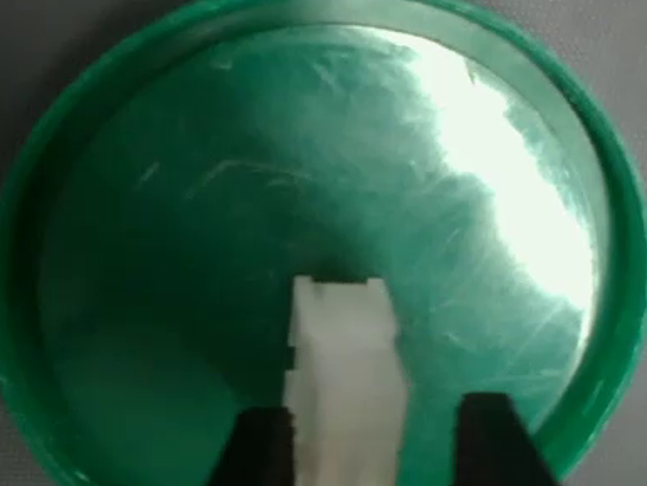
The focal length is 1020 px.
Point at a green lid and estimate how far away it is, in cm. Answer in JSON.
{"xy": [142, 217], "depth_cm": 13.2}
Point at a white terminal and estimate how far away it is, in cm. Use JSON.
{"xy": [341, 411], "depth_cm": 11.2}
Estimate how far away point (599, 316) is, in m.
0.142
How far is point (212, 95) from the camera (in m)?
0.127
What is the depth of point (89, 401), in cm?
14.0
